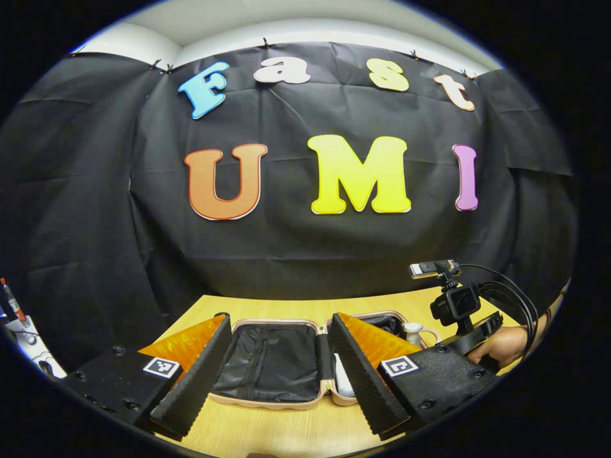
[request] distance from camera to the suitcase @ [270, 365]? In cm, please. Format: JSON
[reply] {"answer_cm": 31.1}
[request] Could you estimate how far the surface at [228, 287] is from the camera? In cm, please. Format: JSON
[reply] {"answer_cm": 67.5}
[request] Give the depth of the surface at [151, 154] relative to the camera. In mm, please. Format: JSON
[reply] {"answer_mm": 552}
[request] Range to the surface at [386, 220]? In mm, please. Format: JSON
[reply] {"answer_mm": 636}
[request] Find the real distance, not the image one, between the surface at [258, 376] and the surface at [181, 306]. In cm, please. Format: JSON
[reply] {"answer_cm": 60.4}
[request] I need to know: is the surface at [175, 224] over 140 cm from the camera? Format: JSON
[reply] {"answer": false}
